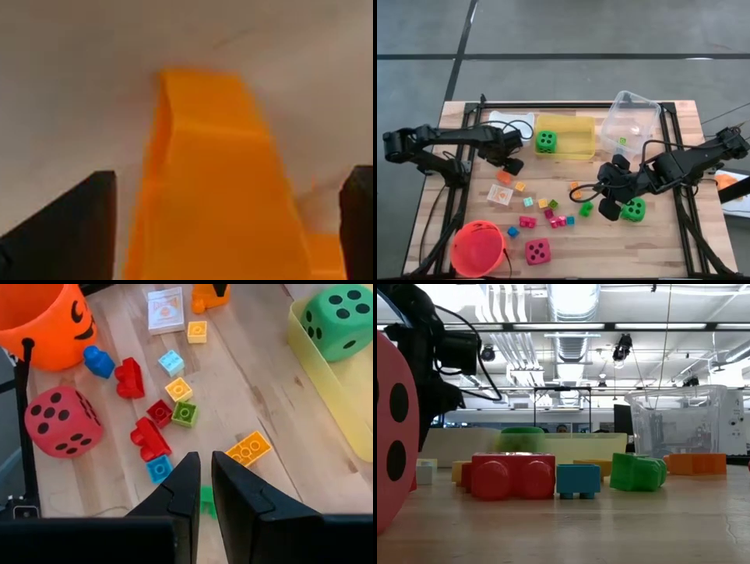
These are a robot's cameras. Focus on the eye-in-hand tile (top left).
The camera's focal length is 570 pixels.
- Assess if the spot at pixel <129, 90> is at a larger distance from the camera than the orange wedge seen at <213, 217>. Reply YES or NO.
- YES
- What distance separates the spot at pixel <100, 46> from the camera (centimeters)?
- 12.7cm
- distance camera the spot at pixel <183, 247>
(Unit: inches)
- 4.2in
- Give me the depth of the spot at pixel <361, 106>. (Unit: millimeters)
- 141mm
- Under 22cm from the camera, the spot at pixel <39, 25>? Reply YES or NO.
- YES
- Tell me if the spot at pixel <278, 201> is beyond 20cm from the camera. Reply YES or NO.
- NO
